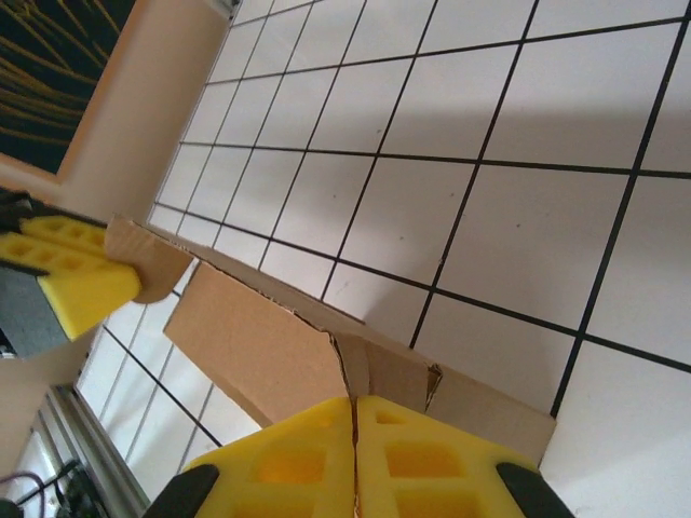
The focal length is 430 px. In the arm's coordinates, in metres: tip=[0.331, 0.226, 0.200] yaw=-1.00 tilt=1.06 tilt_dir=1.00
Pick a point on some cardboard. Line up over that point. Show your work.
Cardboard: at (284, 353)
Going straight down, the gripper lands at: (566, 446)
Offset right in the picture ≈ -0.060 m
Offset up in the picture ≈ 0.032 m
Picture right, in the arm's axes = (cos(yaw), sin(yaw)) = (cos(-1.00), sin(-1.00)) = (0.540, -0.841)
Picture up, in the arm's axes = (-sin(yaw), cos(yaw)) = (0.841, 0.540)
Move = offset right * picture right + offset up * picture up = -0.060 * (0.540, -0.841) + 0.032 * (0.841, 0.540) = (-0.005, 0.068) m
Target = tip + move = (0.331, 0.226) + (-0.005, 0.068) = (0.326, 0.294) m
Length of the move = sqrt((-0.005)^2 + 0.068^2) = 0.068 m
Lined up before moving (within 0.02 m)? 0.068 >= 0.02, so no
